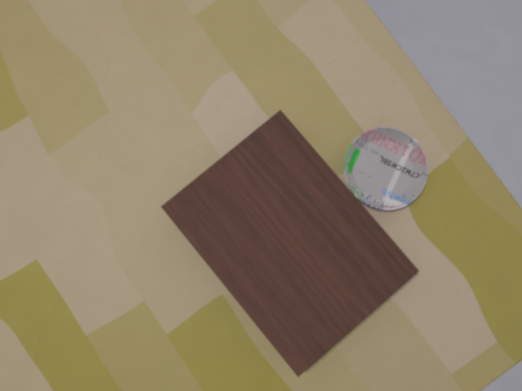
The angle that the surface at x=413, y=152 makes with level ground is 45 degrees.
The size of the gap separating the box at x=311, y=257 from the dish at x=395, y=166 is 0.5cm.
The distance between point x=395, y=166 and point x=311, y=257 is 11.3cm.
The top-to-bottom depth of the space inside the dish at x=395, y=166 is 0.9cm.
